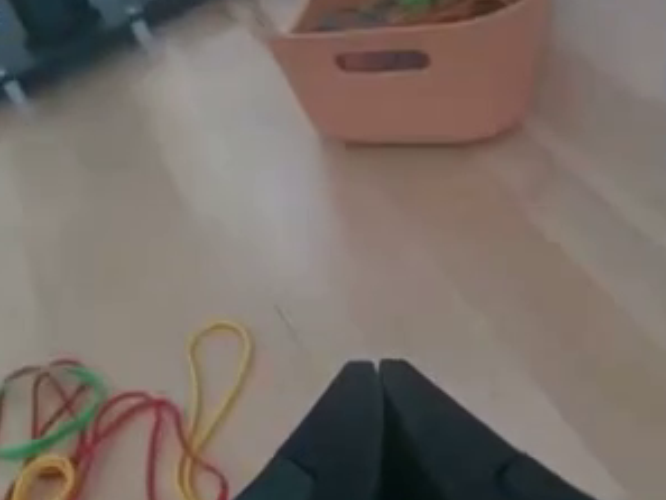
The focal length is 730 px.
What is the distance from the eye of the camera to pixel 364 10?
48.0cm

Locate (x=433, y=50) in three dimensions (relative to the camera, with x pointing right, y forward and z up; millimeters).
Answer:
(45, 337, 90)

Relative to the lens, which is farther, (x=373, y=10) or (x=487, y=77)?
(x=373, y=10)

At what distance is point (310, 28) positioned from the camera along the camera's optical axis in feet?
1.41

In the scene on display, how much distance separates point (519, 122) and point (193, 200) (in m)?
0.18

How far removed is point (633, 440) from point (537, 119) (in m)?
0.19

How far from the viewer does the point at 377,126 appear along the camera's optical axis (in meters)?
0.39

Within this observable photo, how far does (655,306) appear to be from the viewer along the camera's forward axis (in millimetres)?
294

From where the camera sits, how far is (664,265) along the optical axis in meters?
0.31

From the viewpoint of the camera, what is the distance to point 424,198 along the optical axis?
370mm

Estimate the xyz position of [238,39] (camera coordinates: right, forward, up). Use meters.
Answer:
(-0.068, 0.531, 0.152)

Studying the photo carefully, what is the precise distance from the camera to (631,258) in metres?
0.31

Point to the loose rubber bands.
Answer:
(97, 442)

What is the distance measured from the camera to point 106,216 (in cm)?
42.7

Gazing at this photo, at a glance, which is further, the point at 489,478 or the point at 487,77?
the point at 487,77

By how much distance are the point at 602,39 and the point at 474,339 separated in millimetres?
217

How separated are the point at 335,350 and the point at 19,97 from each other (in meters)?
0.36

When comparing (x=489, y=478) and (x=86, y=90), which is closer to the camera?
(x=489, y=478)
